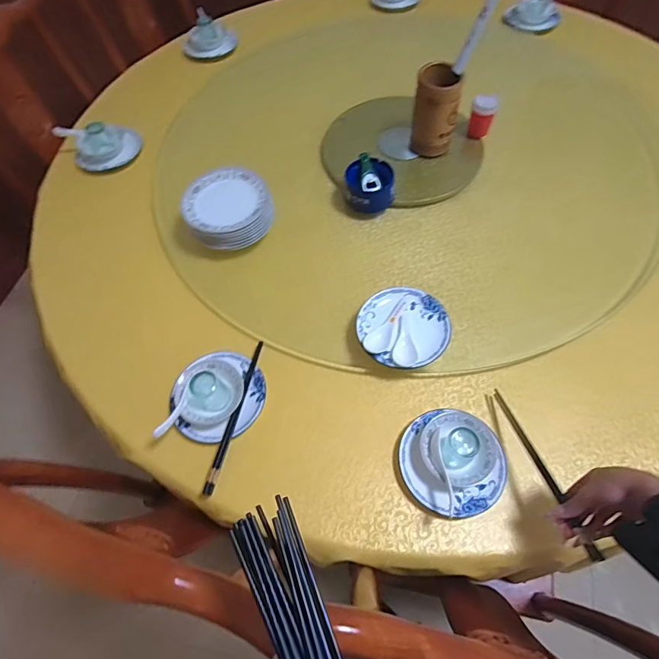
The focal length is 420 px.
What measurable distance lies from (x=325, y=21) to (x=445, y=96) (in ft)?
2.42

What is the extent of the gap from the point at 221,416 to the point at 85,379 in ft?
0.86

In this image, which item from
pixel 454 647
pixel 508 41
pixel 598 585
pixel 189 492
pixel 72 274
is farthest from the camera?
pixel 508 41

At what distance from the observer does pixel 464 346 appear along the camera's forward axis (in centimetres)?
74.3

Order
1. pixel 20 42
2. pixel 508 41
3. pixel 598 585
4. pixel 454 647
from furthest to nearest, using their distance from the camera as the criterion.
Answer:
pixel 508 41 > pixel 598 585 > pixel 20 42 > pixel 454 647

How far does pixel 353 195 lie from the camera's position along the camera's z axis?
855 mm

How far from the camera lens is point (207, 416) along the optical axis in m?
0.68

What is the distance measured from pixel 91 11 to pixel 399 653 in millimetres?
1519

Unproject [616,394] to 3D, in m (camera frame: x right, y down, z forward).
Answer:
(0.474, 0.107, 0.693)

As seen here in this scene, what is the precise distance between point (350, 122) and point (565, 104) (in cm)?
66.1

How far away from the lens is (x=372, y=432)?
2.249ft

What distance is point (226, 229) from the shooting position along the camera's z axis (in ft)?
2.63

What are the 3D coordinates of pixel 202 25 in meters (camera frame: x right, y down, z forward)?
(-0.362, -0.867, 1.209)

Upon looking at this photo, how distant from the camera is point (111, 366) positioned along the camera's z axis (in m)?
0.76

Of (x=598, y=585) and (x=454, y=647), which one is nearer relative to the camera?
(x=454, y=647)

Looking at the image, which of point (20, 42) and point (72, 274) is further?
point (20, 42)

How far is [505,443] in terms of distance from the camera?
0.67 meters

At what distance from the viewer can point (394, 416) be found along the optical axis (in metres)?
0.69

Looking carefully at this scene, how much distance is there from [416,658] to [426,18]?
1.49 meters

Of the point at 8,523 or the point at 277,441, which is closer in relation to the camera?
the point at 8,523

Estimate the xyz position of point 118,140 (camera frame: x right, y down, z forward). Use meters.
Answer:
(-0.500, -0.450, 1.009)

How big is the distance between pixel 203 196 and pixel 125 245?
8.22 inches

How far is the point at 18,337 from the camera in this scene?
5.453 feet
